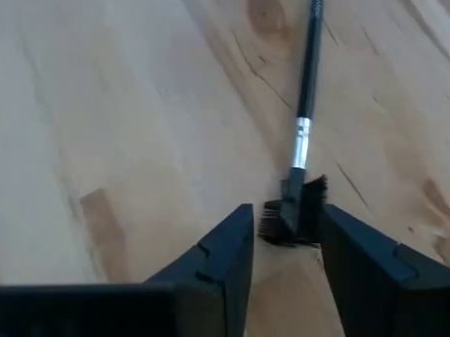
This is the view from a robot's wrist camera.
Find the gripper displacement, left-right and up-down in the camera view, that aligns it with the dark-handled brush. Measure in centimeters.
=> 0.0 centimetres to the left, 0.9 centimetres down.
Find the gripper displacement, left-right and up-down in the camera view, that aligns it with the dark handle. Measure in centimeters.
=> 1.1 centimetres to the right, 5.5 centimetres up.
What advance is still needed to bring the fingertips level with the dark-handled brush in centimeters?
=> Around 0.8 centimetres.
